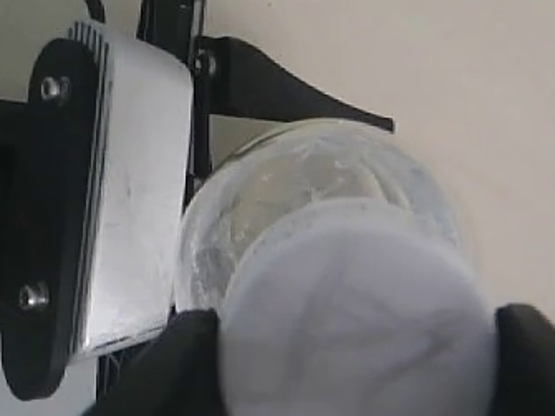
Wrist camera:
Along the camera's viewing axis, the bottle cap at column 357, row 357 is 108 millimetres out.
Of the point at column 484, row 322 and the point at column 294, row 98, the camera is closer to the point at column 484, row 322.
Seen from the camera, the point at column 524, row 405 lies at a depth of 88 millimetres.
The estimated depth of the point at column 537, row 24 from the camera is 347 millimetres.
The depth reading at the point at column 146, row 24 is 260 millimetres.
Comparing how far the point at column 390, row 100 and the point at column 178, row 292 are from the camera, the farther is the point at column 390, row 100.
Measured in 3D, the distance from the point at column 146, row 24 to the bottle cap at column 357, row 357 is 179 millimetres.
